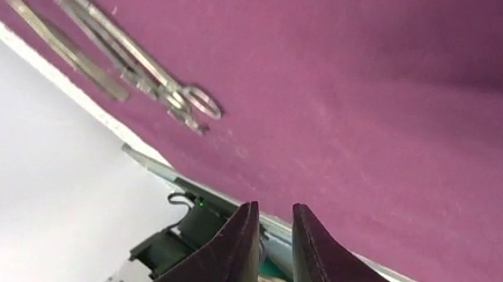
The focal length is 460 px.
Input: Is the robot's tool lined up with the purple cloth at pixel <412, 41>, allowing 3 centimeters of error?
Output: nope
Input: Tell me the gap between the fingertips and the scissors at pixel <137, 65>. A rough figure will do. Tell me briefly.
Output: Roughly 20 centimeters.
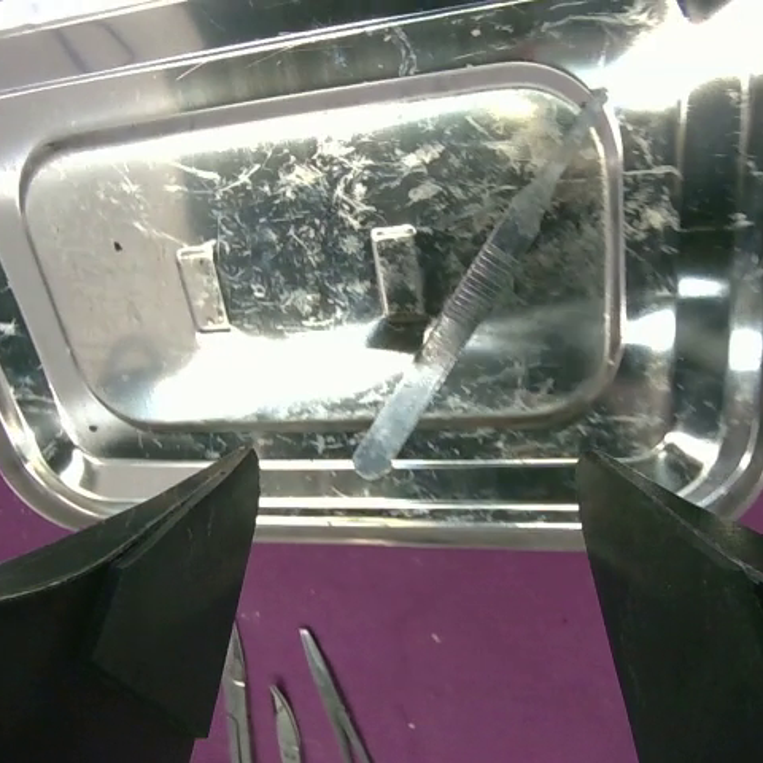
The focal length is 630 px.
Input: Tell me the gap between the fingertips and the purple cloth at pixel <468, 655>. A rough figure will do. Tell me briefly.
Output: Roughly 11 centimeters.
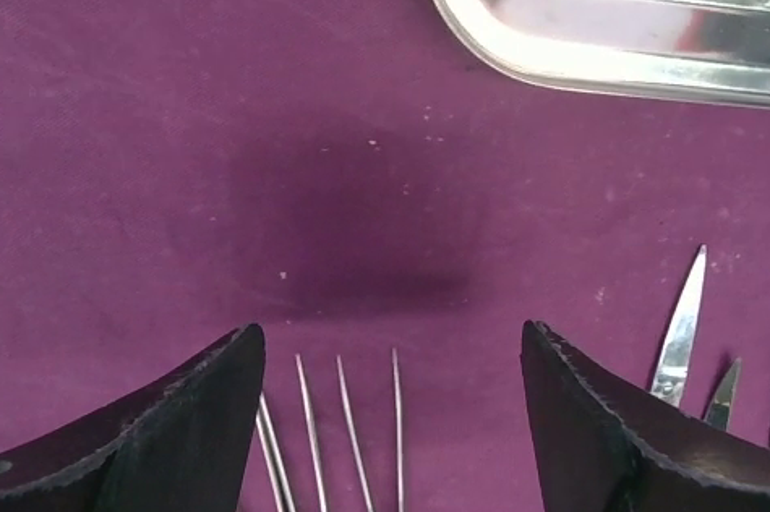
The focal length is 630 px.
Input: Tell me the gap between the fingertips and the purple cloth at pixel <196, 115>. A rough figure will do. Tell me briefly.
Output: Roughly 7 centimeters.
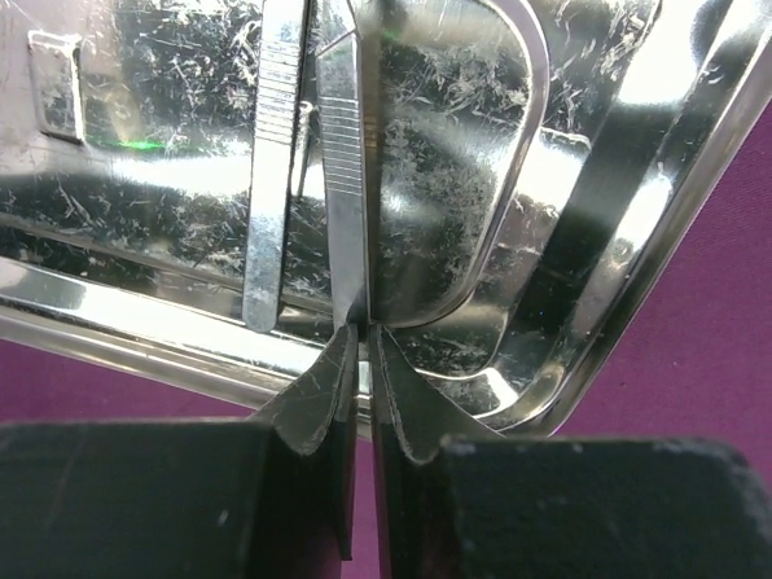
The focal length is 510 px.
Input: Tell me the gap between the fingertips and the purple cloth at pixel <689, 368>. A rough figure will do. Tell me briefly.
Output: Roughly 9 centimeters.
